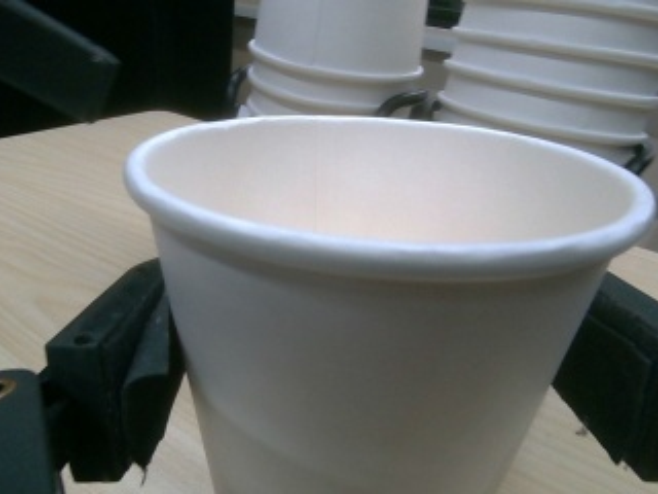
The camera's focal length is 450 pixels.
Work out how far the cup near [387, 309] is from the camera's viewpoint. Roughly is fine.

4 centimetres

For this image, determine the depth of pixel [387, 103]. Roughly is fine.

20 centimetres

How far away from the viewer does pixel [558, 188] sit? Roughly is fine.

8 centimetres

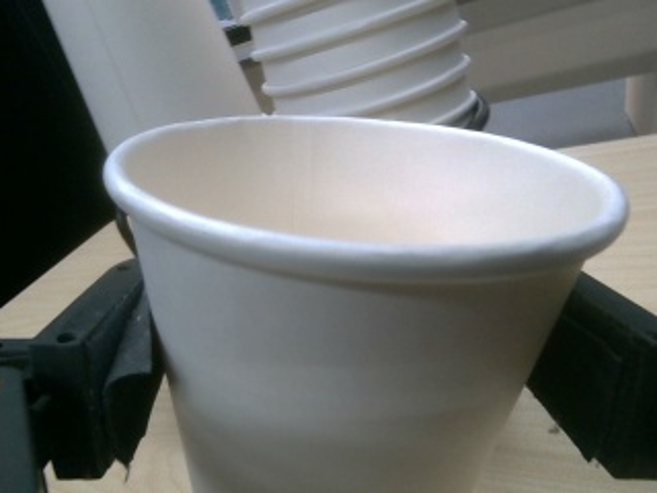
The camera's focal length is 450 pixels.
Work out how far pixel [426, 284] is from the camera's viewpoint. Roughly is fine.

5 centimetres

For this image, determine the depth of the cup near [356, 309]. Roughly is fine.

5 centimetres

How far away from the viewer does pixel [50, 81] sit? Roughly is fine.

126 centimetres

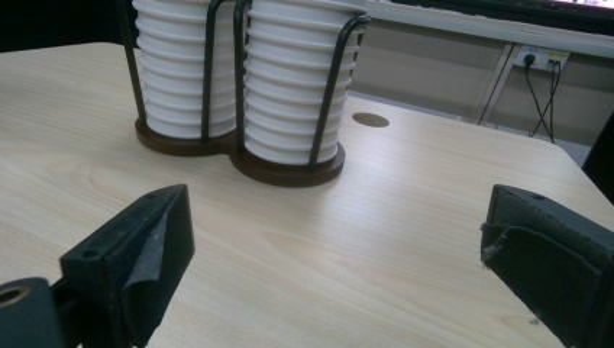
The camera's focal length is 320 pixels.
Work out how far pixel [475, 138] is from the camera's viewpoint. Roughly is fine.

40 centimetres

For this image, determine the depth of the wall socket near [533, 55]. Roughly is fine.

130 centimetres

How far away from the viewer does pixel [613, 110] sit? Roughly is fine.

132 centimetres

